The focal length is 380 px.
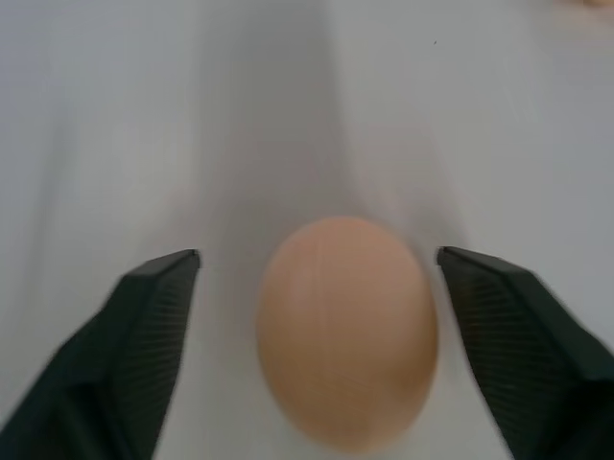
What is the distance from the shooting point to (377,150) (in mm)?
126

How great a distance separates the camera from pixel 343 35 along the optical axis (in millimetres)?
144

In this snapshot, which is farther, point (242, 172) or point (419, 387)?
point (242, 172)

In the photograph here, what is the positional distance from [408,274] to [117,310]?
6.2cm

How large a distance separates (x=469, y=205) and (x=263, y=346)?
2.95 inches

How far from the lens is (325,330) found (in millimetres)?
80

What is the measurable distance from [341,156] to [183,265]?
0.067m

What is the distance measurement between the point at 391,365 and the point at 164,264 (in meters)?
0.052

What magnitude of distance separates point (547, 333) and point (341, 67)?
11.2 centimetres

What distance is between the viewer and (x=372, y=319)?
0.265 feet

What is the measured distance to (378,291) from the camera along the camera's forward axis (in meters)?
0.084

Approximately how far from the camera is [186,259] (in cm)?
8.5

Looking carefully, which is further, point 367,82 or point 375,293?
point 367,82

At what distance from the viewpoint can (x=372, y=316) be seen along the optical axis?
81 mm

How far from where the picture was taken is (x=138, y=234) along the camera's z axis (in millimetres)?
118

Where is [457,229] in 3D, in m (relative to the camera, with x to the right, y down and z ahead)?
(0.046, 0.000, 0.112)

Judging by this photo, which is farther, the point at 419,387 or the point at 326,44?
the point at 326,44

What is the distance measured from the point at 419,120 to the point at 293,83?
47 mm

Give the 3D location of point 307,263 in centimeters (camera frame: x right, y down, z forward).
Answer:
(0.1, 0.8, 8.7)

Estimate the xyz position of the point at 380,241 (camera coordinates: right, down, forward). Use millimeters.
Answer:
(19, 3, 93)

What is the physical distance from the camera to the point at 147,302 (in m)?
0.067
